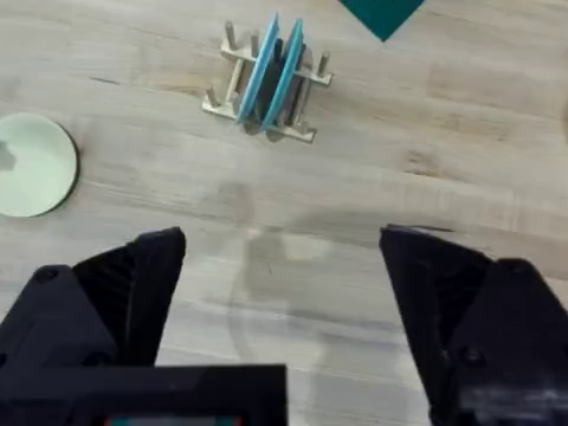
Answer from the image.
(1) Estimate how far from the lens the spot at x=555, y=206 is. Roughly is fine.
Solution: 0.50 m
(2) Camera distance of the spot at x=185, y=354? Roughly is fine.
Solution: 0.48 m
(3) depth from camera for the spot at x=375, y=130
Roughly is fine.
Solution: 0.49 m
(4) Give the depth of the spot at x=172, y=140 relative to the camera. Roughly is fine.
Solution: 0.49 m
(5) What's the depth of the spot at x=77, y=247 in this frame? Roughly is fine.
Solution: 0.48 m
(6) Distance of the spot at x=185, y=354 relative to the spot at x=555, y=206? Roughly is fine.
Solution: 0.45 m
